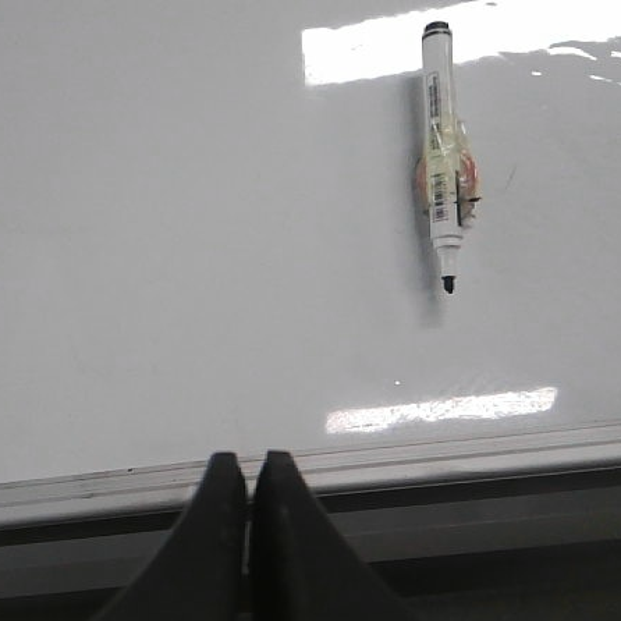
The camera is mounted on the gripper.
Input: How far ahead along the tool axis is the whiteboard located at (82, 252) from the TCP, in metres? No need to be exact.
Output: ~0.25 metres
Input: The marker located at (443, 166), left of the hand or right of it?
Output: right
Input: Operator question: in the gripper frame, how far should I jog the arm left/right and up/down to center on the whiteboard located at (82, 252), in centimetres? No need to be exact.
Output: left by 8 centimetres and down by 3 centimetres
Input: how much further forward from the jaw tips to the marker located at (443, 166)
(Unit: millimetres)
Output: ~233 millimetres
